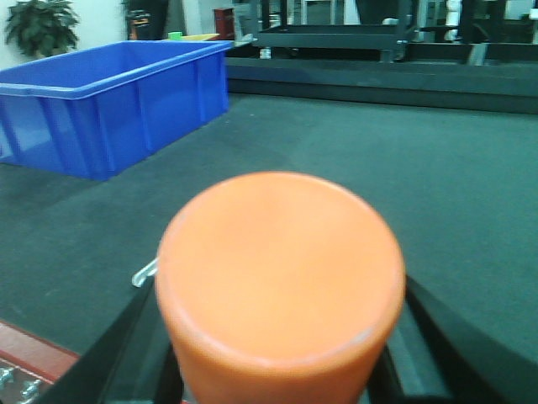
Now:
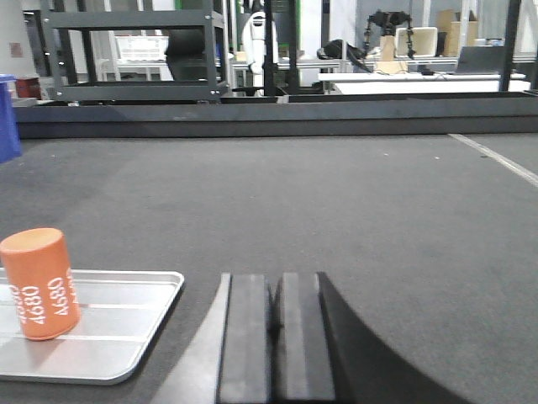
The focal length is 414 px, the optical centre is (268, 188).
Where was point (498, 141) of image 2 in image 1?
out of view
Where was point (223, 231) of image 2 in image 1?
[392, 222]
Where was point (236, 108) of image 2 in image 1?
[423, 78]
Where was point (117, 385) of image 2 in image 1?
hidden
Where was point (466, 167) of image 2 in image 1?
out of view
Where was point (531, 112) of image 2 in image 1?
out of view
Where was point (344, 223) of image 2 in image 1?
[520, 237]
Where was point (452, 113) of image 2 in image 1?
out of view
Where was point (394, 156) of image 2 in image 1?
out of view
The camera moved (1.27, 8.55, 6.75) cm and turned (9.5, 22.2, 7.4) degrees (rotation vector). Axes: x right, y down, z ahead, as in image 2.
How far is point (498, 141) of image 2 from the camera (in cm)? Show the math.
Match in image 1: out of view, so can't triangulate
Estimated depth ≈ 90.2 cm
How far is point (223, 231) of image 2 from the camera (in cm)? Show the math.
Match in image 1: (392, 222)
Lens distortion: small
Corrected for the turn = (392, 222) rotated by (-9.5, -22.2, -7.4) degrees = (237, 285)
Disparity in y = 285 − 231 = 54 px
Pixels from centre = 285 − 188 = 97 px
Depth = (focal length × move down − pixels from centre × move ahead) / disparity = (414 × 8.55 − 97 × 6.75) / 54 = (3539.7 − 654.75) / 54 = 2884.95 / 54 = 53.4 cm
